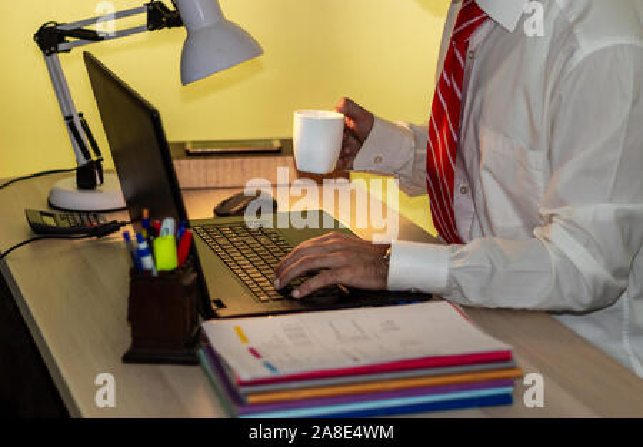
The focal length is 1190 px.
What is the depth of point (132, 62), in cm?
243.6
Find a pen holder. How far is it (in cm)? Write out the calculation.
Location: (163, 317)
Opposite edges: (160, 362), (167, 272)
Span in the image = sqrt((167 - 160)^2 + (362 - 272)^2) = 90 px
Actual span ≈ 9.9 cm
Depth = focal length * actual span / span in the image = 1190 * 9.9 / 90 = 130.9 cm
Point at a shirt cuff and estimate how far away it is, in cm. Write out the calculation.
Location: (419, 267)
Opposite edges: (389, 266), (447, 269)
Span in the image = sqrt((447 - 389)^2 + (269 - 266)^2) = 58 px
Actual span ≈ 7.3 cm
Depth = focal length * actual span / span in the image = 1190 * 7.3 / 58 = 149.8 cm
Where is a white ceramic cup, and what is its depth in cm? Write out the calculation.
Location: (317, 140)
Opposite edges: (315, 173), (320, 110)
Span in the image = sqrt((320 - 315)^2 + (173 - 110)^2) = 63 px
Actual span ≈ 9.1 cm
Depth = focal length * actual span / span in the image = 1190 * 9.1 / 63 = 171.9 cm
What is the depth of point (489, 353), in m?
1.26
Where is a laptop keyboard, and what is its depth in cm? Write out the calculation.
Location: (250, 256)
Opposite edges: (197, 226), (292, 289)
Span in the image = sqrt((292 - 197)^2 + (289 - 226)^2) = 114 px
Actual span ≈ 15.2 cm
Depth = focal length * actual span / span in the image = 1190 * 15.2 / 114 = 158.7 cm
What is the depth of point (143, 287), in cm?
129.3
